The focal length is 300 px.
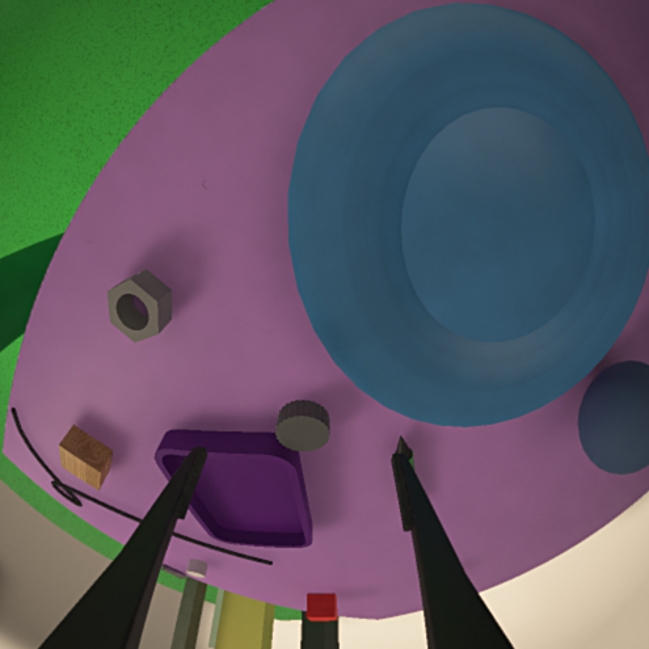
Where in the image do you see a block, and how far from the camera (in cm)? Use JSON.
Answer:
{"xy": [85, 456], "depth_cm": 15.2}

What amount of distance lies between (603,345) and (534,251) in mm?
73

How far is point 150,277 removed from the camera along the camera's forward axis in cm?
11.1

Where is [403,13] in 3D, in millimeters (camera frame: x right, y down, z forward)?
(30, -115, 68)

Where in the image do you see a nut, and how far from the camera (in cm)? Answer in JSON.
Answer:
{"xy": [129, 311], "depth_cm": 11.6}

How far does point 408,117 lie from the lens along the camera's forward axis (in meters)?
0.081

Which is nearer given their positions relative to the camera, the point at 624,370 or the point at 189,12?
the point at 624,370

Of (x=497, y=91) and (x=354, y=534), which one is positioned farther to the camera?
(x=354, y=534)

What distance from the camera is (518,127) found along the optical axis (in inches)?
3.29

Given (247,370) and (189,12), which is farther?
(189,12)

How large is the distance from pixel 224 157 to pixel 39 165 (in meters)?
1.107

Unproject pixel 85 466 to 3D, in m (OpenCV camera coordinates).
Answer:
(-0.167, 0.100, 0.150)

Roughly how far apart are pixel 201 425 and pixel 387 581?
0.374 m

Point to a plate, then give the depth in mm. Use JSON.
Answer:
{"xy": [470, 214], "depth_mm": 101}

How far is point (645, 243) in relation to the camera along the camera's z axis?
8.7 cm

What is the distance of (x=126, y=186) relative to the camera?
0.316ft

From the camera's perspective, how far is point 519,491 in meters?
0.204

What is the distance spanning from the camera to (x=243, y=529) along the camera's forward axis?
0.211 metres

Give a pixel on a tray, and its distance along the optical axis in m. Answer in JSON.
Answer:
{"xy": [244, 487], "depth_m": 0.178}

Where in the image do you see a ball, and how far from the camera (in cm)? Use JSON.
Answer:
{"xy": [626, 417], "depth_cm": 9.9}

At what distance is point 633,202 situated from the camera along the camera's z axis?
8.2cm

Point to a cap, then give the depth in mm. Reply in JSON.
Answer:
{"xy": [303, 425], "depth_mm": 138}

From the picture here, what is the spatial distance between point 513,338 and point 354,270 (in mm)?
87
